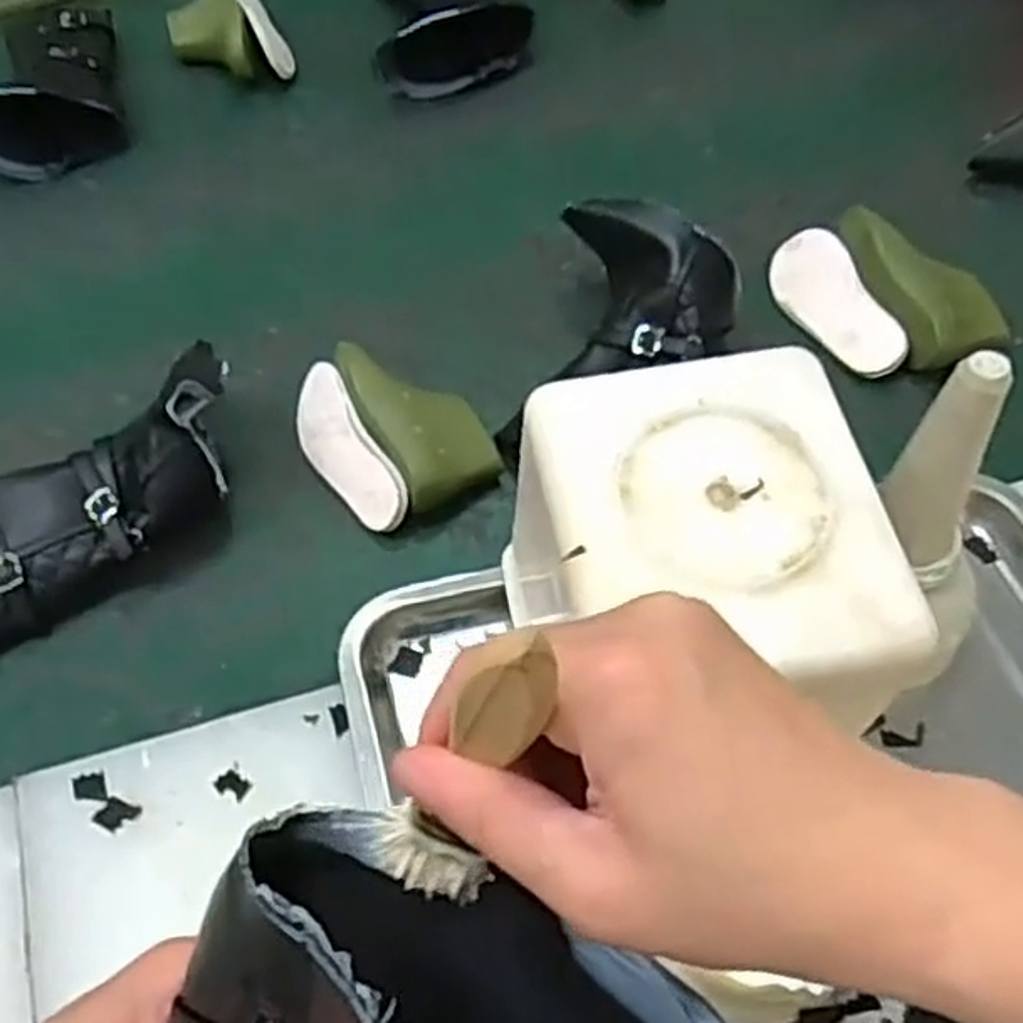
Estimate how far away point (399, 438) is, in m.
0.675
